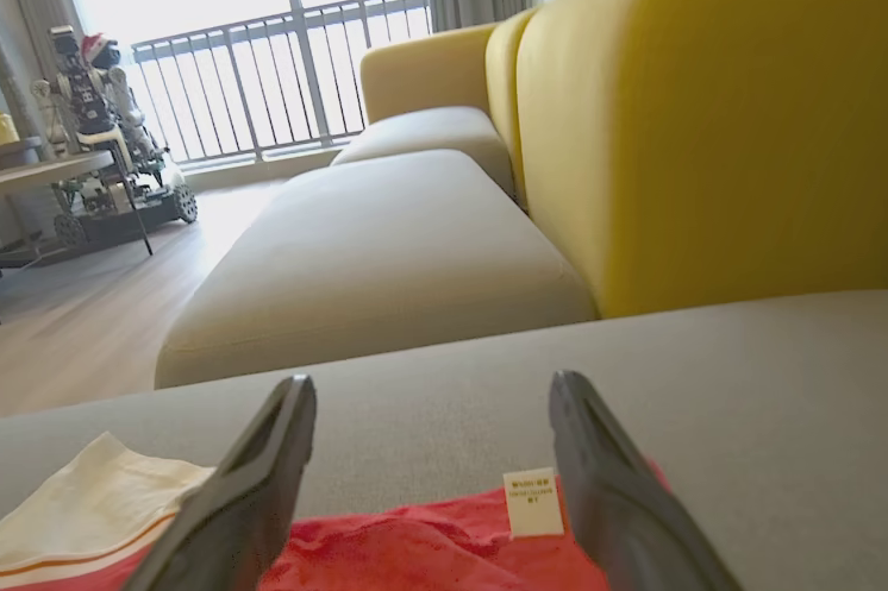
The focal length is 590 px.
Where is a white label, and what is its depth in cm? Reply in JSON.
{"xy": [531, 488], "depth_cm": 30.5}
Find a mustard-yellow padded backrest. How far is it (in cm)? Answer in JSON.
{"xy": [726, 71], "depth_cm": 54.9}
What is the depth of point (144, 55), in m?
3.521
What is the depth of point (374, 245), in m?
0.881
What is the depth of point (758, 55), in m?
0.536
